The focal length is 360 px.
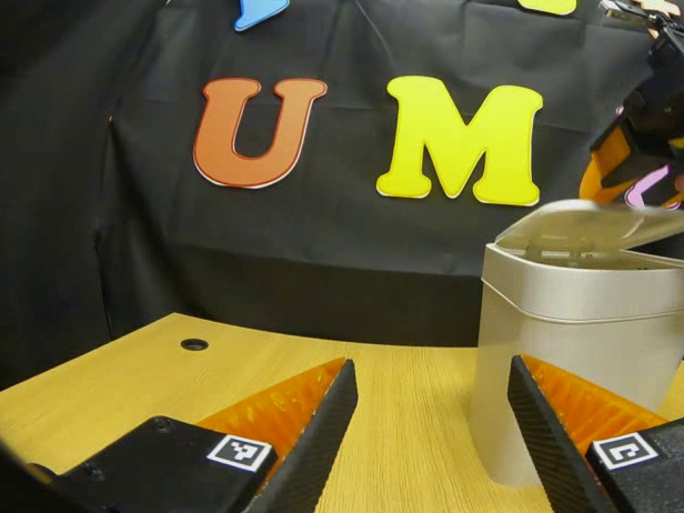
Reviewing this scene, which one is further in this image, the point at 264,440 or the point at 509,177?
the point at 509,177

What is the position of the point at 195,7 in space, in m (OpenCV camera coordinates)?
(-0.442, -0.673, 0.642)

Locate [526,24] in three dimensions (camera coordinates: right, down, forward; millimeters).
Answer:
(390, -606, 567)

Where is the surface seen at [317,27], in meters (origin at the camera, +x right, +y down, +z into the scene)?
(-0.096, -0.577, 0.655)

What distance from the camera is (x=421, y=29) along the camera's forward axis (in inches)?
24.16

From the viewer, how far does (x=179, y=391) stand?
411 millimetres

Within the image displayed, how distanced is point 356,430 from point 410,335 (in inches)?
12.25

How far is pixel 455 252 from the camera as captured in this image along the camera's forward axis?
631 millimetres

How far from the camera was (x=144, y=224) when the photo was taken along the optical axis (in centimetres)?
68.5

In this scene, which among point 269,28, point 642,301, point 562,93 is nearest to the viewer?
point 642,301

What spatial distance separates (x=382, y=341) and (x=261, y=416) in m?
0.580

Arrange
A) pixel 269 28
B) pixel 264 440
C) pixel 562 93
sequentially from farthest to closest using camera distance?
1. pixel 269 28
2. pixel 562 93
3. pixel 264 440

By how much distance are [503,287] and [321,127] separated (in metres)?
0.553

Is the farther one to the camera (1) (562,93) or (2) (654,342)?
(1) (562,93)

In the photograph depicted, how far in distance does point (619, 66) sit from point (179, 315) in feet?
3.887

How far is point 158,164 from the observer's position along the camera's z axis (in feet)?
2.198

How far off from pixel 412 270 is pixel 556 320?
1.488 ft

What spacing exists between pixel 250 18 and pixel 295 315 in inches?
30.29

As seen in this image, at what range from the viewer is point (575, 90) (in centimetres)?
56.7

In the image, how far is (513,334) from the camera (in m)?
0.229

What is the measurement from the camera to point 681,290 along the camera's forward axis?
167 mm

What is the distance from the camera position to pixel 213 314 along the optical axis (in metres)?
0.708
